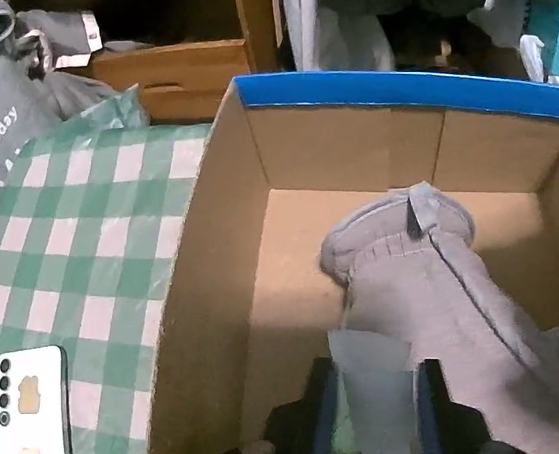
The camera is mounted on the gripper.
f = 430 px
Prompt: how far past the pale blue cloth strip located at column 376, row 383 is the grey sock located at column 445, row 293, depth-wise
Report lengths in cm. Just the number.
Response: 8.4

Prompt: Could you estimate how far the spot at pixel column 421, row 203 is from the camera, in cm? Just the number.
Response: 21.4

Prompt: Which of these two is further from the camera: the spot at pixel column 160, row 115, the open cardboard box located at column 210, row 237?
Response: spot at pixel column 160, row 115

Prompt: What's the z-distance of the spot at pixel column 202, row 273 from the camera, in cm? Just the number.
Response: 20.8

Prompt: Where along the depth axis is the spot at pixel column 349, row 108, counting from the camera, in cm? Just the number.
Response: 24.7

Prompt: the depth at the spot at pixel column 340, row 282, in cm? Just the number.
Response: 28.1

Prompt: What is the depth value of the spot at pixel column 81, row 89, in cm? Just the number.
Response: 74.1

